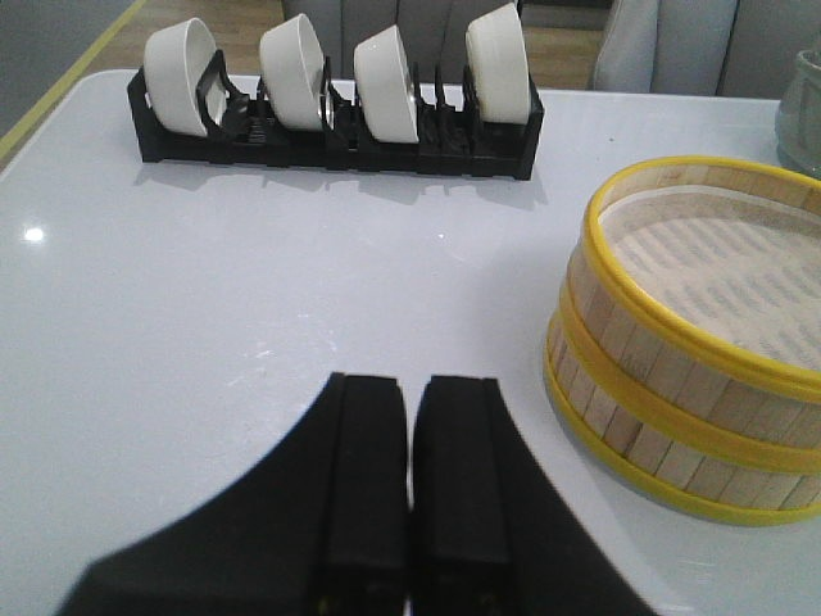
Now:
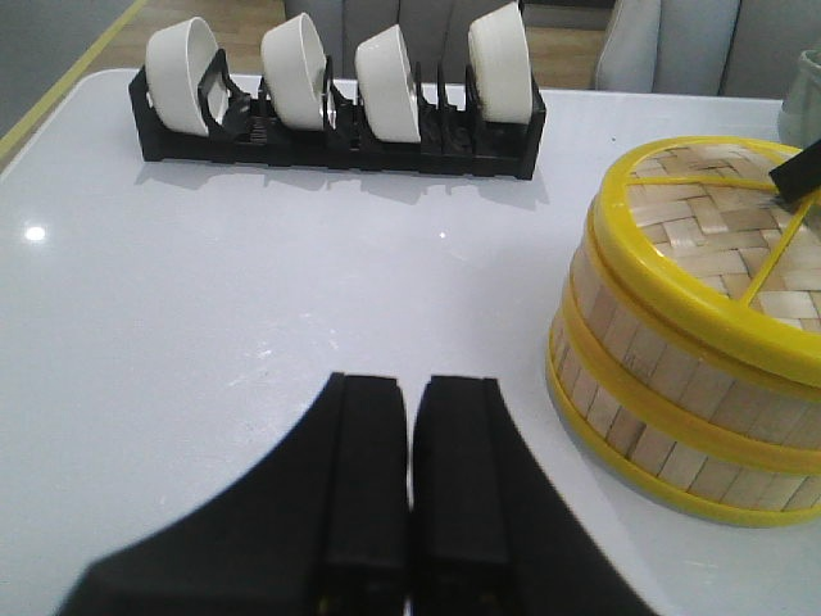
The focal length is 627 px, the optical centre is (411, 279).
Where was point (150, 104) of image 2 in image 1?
[149, 105]
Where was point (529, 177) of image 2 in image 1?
[527, 178]
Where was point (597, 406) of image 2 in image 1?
[594, 405]
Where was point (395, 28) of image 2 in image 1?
[393, 29]
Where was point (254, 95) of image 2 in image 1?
[252, 96]
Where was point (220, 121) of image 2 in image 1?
[218, 122]
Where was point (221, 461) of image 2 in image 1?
[220, 461]
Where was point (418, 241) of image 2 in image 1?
[417, 242]
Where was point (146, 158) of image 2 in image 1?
[145, 159]
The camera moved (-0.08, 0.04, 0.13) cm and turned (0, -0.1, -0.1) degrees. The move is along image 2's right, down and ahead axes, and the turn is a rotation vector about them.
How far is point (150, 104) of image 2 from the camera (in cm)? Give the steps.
Same point in image 1: (149, 105)
Lens distortion: small
Corrected for the turn = (149, 105) rotated by (0, 0.1, 0.1) degrees = (151, 105)
Disparity in x = 151 - 150 = 1 px, too small to triangulate
Depth ≈ 62.5 cm
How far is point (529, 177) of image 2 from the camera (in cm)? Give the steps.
Same point in image 1: (527, 178)
Lens distortion: small
Corrected for the turn = (527, 178) rotated by (0, 0.1, 0.1) degrees = (528, 178)
Disparity in x = 528 - 529 = -1 px, too small to triangulate
Depth ≈ 66.5 cm
